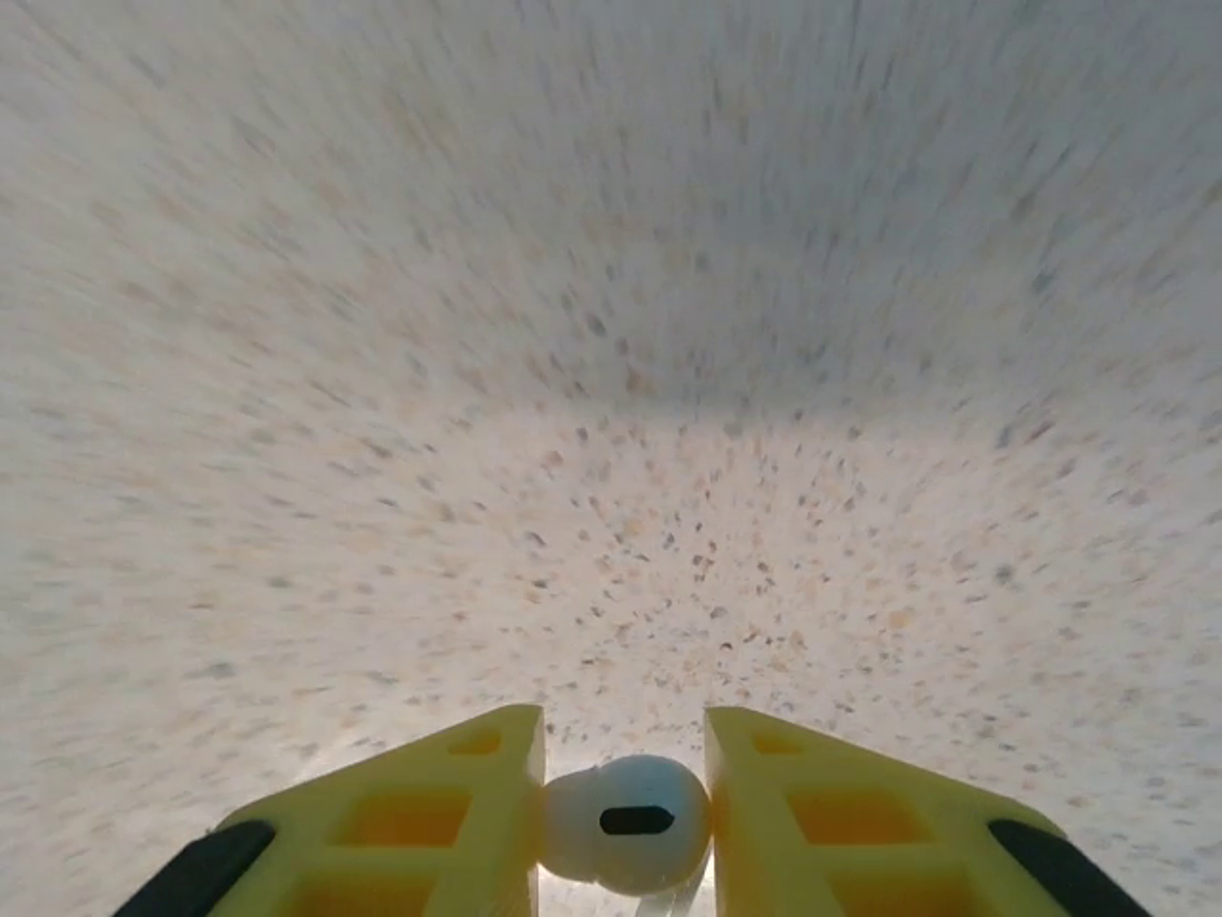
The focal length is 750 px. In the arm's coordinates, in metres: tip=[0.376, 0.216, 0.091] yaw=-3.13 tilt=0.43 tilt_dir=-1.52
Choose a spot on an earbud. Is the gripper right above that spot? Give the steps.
Earbud: at (625, 822)
Spot straight below the gripper: (624, 744)
Gap right in the picture ~ 0.000 m
Gap up in the picture ~ -0.006 m
Picture right, in the arm's axes = (cos(yaw), sin(yaw)) = (cos(-3.13), sin(-3.13)) = (-1.000, -0.012)
Picture up, in the arm's axes = (-sin(yaw), cos(yaw)) = (0.012, -1.000)
Move = gap right * picture right + gap up * picture up = 0.000 * (-1.000, -0.012) + (-0.006) * (0.012, -1.000) = (0.000, 0.006) m
Goal = tip + move = (0.376, 0.216) + (0.000, 0.006) = (0.376, 0.222) m
Length of the move = sqrt(0.000**2 + 0.006**2) = 0.006 m
Lined up (within 0.02 m)? 0.006 < 0.02, so yes
